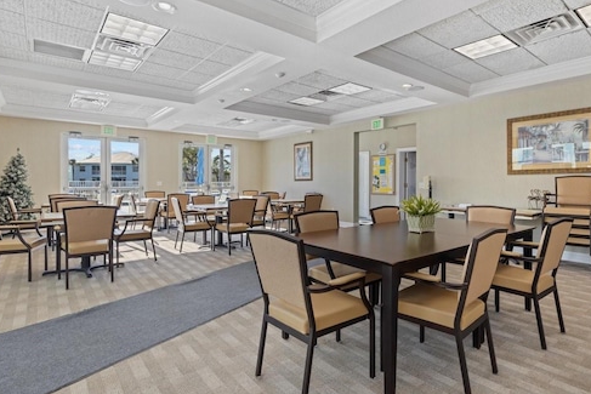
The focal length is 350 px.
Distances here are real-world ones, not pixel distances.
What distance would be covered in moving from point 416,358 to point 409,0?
9.20 feet

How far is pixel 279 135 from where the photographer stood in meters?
11.4

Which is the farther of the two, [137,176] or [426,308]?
[137,176]

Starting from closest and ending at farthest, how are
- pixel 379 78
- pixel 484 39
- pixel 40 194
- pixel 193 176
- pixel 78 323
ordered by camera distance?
1. pixel 78 323
2. pixel 484 39
3. pixel 379 78
4. pixel 40 194
5. pixel 193 176

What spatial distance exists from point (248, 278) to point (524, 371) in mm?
3024

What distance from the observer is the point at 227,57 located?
487cm

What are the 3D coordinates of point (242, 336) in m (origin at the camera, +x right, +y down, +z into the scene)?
(-0.41, 1.09, 2.80)

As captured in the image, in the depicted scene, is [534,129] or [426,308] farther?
[534,129]

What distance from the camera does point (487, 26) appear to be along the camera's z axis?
3.66 m

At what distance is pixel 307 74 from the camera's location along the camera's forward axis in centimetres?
524

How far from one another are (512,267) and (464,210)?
3.02 m

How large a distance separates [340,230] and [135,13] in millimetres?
2750

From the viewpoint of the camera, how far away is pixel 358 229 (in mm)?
3145

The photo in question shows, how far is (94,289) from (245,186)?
27.2 ft

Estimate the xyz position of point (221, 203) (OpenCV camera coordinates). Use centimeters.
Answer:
(-154, 12, 746)

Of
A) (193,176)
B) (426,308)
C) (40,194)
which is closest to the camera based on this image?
(426,308)

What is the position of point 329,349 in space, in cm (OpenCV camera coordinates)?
(25, 111, 257)

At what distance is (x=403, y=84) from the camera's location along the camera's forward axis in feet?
17.2

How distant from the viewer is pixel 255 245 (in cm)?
209

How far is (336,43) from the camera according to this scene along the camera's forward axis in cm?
374

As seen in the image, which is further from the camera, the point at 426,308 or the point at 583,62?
the point at 583,62

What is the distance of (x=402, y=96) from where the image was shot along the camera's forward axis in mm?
6701

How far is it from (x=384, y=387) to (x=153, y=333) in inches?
72.6
